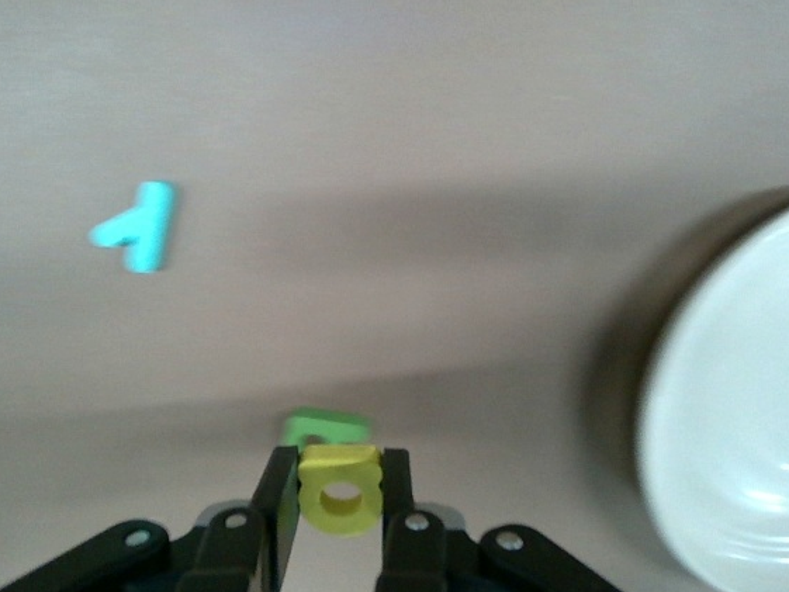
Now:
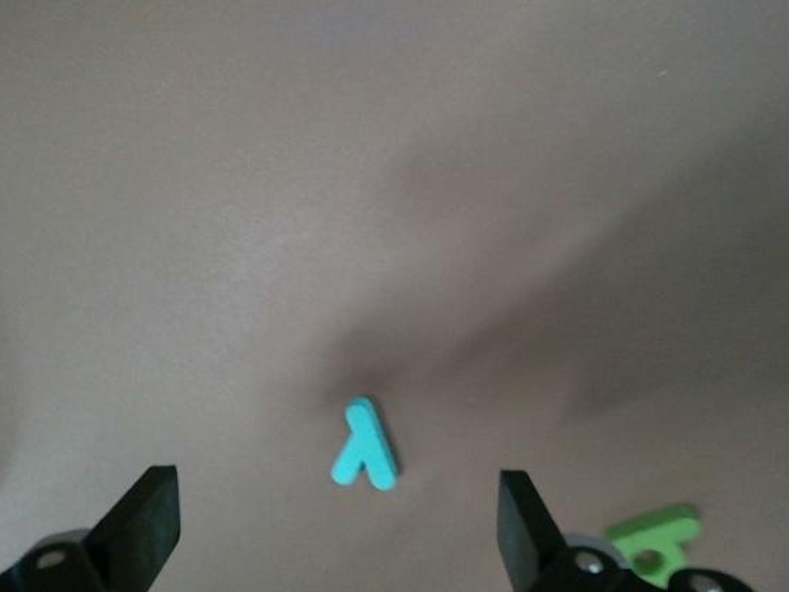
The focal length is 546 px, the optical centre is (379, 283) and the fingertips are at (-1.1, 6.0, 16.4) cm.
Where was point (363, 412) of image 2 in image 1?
[161, 195]
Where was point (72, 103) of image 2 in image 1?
out of view
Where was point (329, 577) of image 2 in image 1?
[28, 322]
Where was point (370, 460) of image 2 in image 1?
[137, 241]
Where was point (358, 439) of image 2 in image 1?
[140, 214]
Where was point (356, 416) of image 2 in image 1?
[152, 195]
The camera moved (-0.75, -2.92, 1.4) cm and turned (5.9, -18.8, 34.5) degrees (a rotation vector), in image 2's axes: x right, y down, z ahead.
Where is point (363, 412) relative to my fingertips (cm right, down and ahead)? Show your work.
In image 1: (161, 195)
Lens distortion: small
Without the rotation = (161, 195) rotated by (-5.9, 18.8, -34.5) degrees = (347, 331)
Parallax in y = 331 - 412 = -81 px
Pixels from centre = 331 - 283 = 48 px
Depth = (focal length * move down - pixels from centre * move ahead) / parallax = (546 * (-2.92) - 48 * 1.4) / (-81) = (-1594.32 - 67.2) / (-81) = -1661.52 / (-81) = 20.5 cm
Right of the camera = (x - centre x) * depth / focal length = (363 - 379) * 20.5 / 546 = -0.6 cm
Down from the camera = (y - centre y) * depth / focal length = (412 - 283) * 20.5 / 546 = 4.8 cm
Offset = (right, down, depth) - fingertips = (-0.6, 4.8, 20.5) - (-1.1, 6.0, 16.4) = (0.5, -1.2, 4.1) cm
Between the fingers? no
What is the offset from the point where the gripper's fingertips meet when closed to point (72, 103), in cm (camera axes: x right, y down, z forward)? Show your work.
In image 1: out of view, so can't triangulate
Depth: about 20.7 cm
Right of the camera: about -11.8 cm
Down from the camera: about -6.9 cm
Offset = (right, down, depth) - fingertips = (-11.8, -6.9, 20.7) - (-1.1, 6.0, 16.4) = (-10.7, -12.9, 4.3) cm
Between the fingers? no
